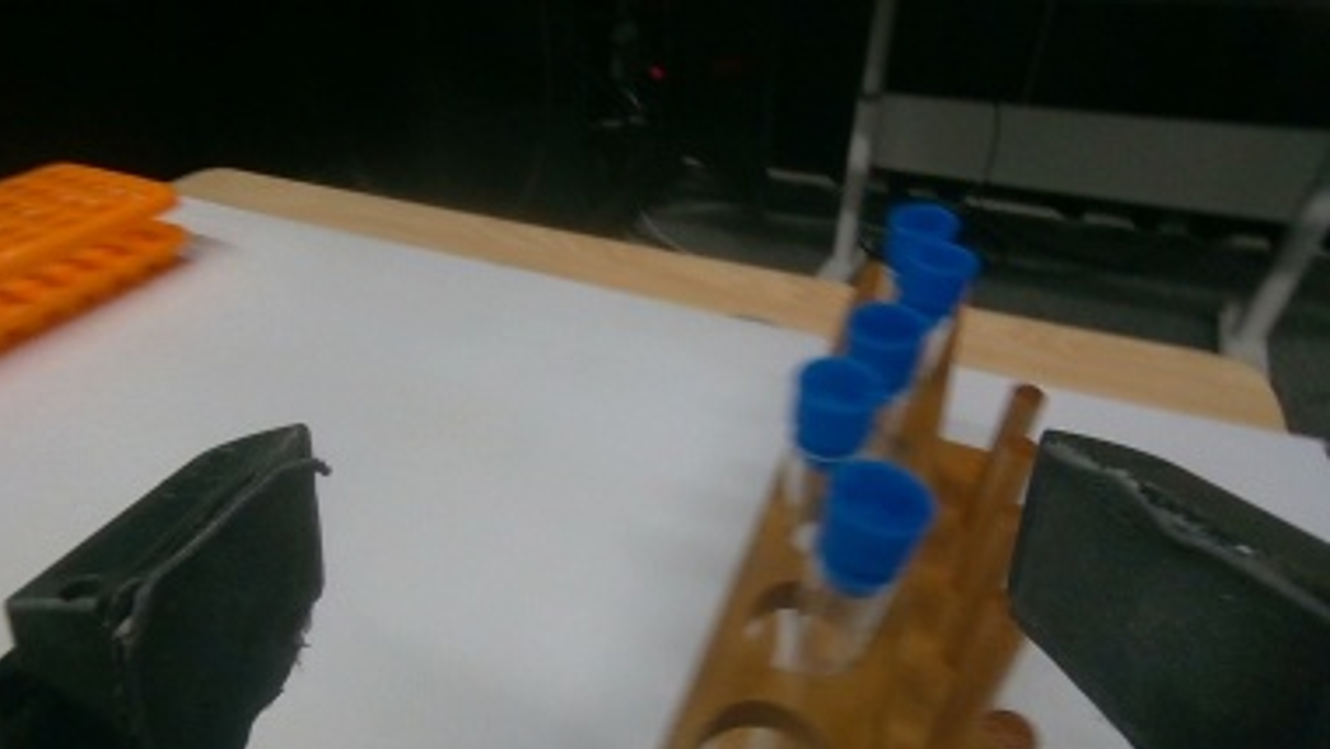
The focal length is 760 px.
Would pulling the blue cap at column 880, row 502 to the left bring it closer to the centre of the photo?
yes
If the picture stays fixed, which way must the frame move to put the blue cap at column 880, row 502 in the centre, left or right?
right
